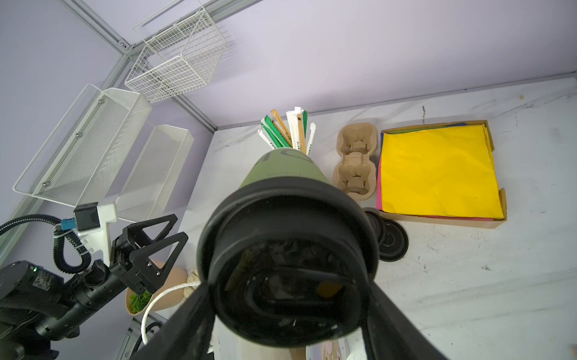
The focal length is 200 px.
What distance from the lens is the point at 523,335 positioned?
332mm

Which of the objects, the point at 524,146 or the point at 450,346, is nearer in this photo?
the point at 450,346

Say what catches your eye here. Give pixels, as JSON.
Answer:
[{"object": "black lid", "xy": [287, 265]}]

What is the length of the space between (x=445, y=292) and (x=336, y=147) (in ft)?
1.343

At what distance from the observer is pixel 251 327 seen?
8.3 centimetres

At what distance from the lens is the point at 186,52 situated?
0.621 meters

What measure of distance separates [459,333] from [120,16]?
3.513 ft

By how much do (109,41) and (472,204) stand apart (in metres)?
1.053

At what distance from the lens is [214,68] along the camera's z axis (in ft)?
1.683

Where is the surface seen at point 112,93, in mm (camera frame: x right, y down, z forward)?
(-520, -232, 607)

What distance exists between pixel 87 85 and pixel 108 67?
0.090m

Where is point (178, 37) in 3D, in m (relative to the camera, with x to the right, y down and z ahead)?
(-0.300, -0.367, 0.572)

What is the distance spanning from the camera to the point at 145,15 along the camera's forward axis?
559mm

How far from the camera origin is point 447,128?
0.463 metres

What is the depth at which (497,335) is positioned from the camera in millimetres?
343

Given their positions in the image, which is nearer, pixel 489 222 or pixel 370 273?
pixel 370 273

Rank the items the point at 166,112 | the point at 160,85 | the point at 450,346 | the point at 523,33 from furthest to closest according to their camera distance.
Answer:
the point at 166,112 > the point at 160,85 > the point at 523,33 > the point at 450,346

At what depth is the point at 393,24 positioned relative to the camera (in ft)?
1.488
